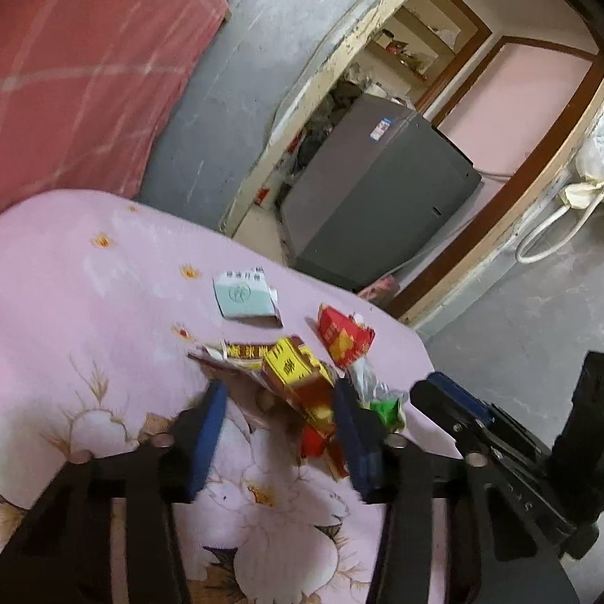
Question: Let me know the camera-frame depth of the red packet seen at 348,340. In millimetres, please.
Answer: Roughly 205 mm from the viewpoint.

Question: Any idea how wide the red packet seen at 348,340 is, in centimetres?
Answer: roughly 4.1 cm

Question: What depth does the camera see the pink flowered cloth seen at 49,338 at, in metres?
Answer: About 0.101 m from the camera.

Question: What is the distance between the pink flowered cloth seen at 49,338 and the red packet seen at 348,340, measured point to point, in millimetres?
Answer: roughly 190 mm

